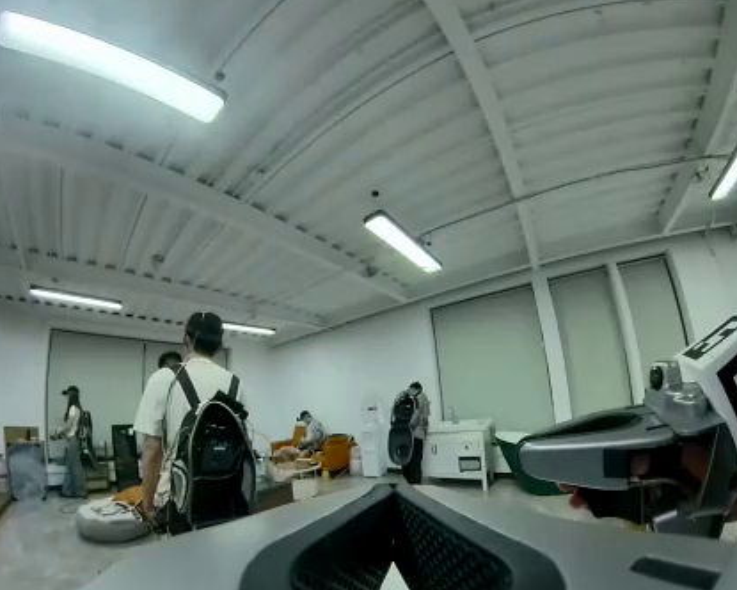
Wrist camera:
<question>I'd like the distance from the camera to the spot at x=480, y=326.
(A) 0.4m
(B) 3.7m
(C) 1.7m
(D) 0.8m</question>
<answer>B</answer>
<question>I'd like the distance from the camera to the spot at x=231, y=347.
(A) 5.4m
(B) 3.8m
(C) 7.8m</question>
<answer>A</answer>
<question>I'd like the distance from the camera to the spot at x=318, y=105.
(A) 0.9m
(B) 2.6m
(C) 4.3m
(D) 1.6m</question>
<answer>D</answer>
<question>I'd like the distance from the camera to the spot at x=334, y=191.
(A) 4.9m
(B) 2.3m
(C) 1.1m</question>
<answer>B</answer>
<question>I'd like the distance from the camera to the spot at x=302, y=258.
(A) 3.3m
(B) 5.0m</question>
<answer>A</answer>
